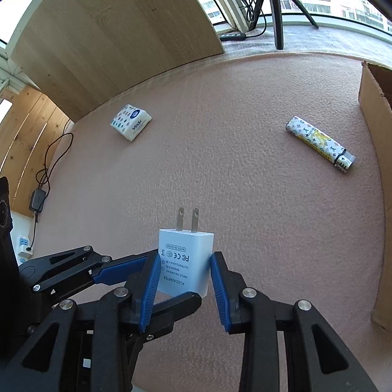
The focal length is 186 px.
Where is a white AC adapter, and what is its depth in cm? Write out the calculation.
Location: (185, 262)
Edge pixels: (158, 251), (212, 253)
Apparent span = √((212 − 158)² + (253 − 251)²) = 54 px
True span ≈ 3.7 cm
Depth = focal length × true span ÷ apparent span = 186 × 3.7 ÷ 54 = 12.7 cm
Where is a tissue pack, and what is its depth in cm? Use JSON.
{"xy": [130, 122], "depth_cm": 27.3}
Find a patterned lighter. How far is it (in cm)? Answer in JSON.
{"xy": [318, 143], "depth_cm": 14.2}
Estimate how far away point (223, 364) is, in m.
0.13
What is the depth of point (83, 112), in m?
0.49
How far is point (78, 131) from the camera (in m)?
0.48
